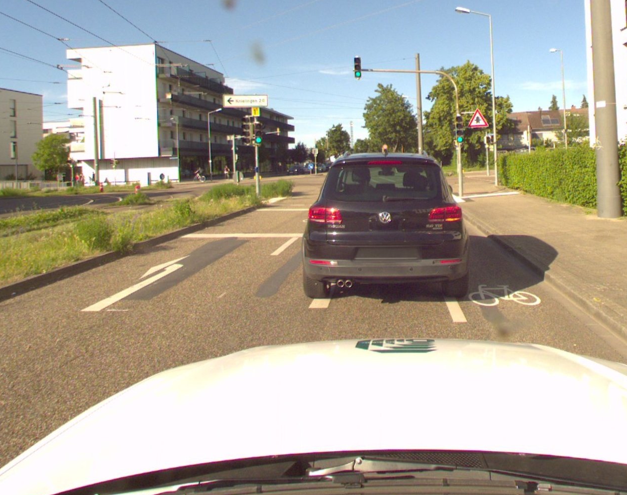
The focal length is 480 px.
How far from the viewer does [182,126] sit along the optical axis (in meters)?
61.2

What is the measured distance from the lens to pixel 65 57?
59.6 metres

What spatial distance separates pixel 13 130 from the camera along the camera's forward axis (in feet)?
236

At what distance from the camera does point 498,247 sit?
8249 mm

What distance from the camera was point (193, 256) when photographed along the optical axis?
845cm

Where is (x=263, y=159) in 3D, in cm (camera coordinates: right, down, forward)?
(-744, -1379, 7679)

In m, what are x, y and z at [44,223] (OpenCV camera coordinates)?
(-7.53, -0.83, 15.27)

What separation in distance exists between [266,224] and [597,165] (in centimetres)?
799

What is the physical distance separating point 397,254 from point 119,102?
61.4 metres

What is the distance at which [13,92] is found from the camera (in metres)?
71.0

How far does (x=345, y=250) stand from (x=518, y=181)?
1627cm

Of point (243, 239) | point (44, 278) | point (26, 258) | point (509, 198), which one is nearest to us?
point (44, 278)

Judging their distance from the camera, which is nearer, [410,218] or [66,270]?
[410,218]

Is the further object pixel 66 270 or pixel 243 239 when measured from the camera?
pixel 243 239

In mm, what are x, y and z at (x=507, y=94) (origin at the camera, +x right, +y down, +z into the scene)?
(20288, -15532, 46279)

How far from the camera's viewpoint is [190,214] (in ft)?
41.7

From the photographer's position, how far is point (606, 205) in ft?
32.2

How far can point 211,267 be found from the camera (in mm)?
7619

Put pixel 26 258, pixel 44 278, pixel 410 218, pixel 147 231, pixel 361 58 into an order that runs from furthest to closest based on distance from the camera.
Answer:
pixel 361 58
pixel 147 231
pixel 26 258
pixel 44 278
pixel 410 218

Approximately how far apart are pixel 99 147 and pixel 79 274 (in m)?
58.5

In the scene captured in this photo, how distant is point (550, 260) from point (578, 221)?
387 centimetres

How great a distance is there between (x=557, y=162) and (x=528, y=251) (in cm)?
796
